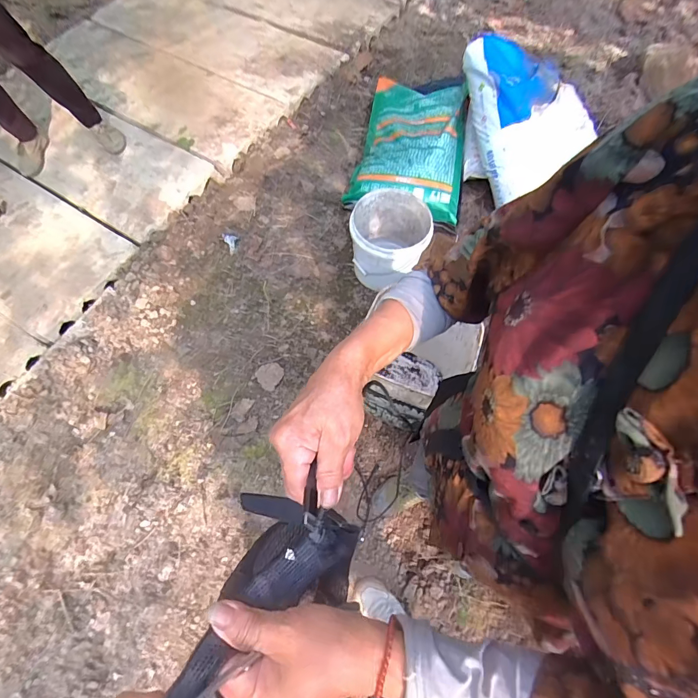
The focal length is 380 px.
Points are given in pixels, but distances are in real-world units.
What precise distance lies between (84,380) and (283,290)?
75.2 centimetres

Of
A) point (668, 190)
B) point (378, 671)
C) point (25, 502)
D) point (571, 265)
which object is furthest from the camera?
point (25, 502)

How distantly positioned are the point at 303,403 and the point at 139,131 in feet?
6.50

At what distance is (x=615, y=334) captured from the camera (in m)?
0.21

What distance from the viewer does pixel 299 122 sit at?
1784mm

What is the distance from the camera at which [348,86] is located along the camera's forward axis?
6.023 ft

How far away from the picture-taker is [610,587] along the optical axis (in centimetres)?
20.2

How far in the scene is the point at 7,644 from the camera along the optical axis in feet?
3.46

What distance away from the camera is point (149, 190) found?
1.59 metres

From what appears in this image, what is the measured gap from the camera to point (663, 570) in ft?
0.61

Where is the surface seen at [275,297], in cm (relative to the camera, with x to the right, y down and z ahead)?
(-27.2, -19.1, 143.2)

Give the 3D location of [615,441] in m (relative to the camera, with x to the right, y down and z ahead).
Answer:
(0.150, 0.052, 0.212)

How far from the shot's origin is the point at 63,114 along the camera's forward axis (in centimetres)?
170.3

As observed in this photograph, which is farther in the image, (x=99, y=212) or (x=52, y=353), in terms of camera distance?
(x=99, y=212)

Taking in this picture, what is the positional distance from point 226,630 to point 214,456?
1.05m

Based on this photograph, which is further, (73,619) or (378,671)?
(73,619)

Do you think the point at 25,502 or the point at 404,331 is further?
the point at 25,502

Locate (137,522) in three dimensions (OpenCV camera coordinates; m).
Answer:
(-0.630, 0.519, 1.163)

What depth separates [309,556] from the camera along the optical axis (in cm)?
28.9

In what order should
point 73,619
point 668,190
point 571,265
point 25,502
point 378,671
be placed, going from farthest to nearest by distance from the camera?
1. point 25,502
2. point 73,619
3. point 378,671
4. point 571,265
5. point 668,190

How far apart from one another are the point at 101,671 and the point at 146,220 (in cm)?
147.7

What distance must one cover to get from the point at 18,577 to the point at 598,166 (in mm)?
1614

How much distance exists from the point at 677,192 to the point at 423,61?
246.8 centimetres
